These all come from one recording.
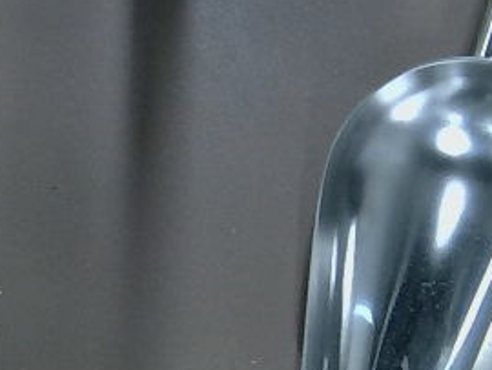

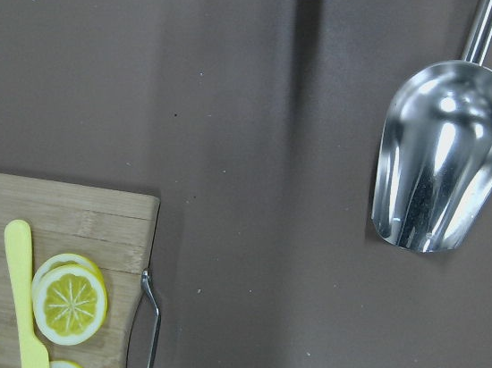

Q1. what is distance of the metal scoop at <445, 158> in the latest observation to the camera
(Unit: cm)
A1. Approximately 31.6 cm

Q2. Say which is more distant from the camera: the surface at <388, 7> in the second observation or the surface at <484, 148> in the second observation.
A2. The surface at <388, 7> in the second observation

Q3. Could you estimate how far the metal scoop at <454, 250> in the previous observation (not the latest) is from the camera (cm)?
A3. Approximately 32.8 cm

